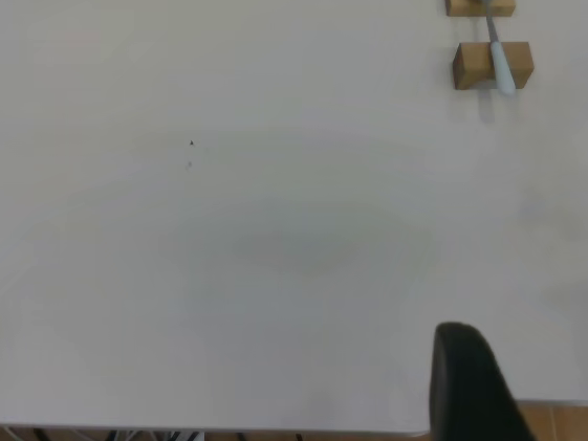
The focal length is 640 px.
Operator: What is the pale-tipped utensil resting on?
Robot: Brown wooden blocks
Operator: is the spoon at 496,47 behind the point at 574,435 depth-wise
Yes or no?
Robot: No
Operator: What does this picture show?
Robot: It shows a mostly bare, pale surface seen from above, with brown wooden blocks and a pale-tipped utensil near the top right and a dark, blurry shape at the lower right.
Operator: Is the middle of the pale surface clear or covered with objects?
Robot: The middle of the surface is clear.
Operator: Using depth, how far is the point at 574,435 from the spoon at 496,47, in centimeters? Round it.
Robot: 107
